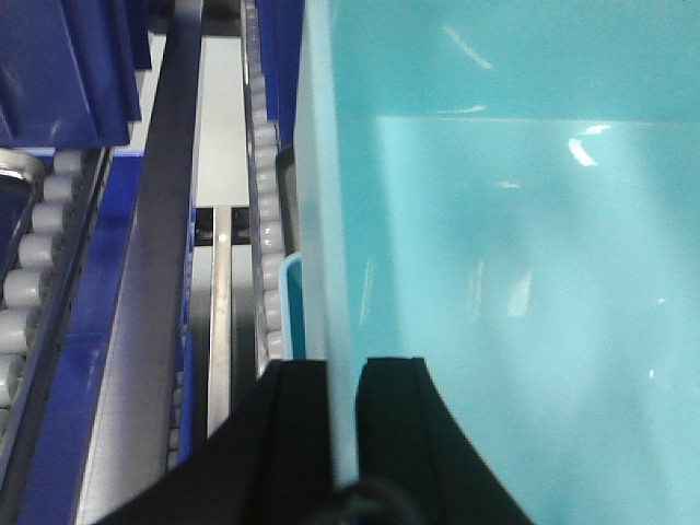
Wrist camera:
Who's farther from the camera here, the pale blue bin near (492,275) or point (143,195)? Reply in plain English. It would be point (143,195).
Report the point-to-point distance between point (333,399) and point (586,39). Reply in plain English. About 202 mm, straight-line.
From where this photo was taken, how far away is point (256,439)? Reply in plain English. About 82 mm from the camera.
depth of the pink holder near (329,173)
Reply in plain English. I can't spot any pink holder.
